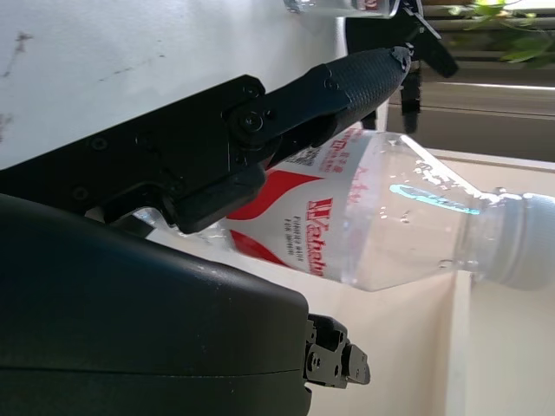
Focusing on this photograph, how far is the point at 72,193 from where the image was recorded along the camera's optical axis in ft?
0.218

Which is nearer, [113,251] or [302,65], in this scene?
[113,251]

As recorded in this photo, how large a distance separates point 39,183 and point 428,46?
0.343 meters

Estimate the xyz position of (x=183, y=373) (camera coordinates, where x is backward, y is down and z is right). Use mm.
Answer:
(-62, 30, -19)

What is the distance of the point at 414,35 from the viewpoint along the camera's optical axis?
0.311 meters

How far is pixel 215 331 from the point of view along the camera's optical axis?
0.068m

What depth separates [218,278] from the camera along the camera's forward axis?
0.069 metres

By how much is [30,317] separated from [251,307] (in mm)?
41

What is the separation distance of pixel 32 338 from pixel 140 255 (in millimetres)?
18

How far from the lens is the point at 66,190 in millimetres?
66

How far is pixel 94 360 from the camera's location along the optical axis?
0.052 meters

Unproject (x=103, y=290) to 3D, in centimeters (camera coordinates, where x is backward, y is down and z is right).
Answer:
(-5.3, 1.3, -2.8)

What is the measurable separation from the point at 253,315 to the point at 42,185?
1.96 inches

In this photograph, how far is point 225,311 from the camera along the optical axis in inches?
2.73

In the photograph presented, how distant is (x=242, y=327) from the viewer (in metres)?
0.073

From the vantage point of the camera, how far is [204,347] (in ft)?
0.216

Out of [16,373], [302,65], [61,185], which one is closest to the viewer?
[16,373]

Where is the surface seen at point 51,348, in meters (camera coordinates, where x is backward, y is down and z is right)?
(-0.048, 0.020, -0.033)

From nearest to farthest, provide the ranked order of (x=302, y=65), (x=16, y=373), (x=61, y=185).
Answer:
(x=16, y=373) → (x=61, y=185) → (x=302, y=65)

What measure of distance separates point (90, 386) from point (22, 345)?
12 mm

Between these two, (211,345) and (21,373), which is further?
(211,345)

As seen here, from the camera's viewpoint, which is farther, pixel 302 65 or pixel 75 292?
pixel 302 65
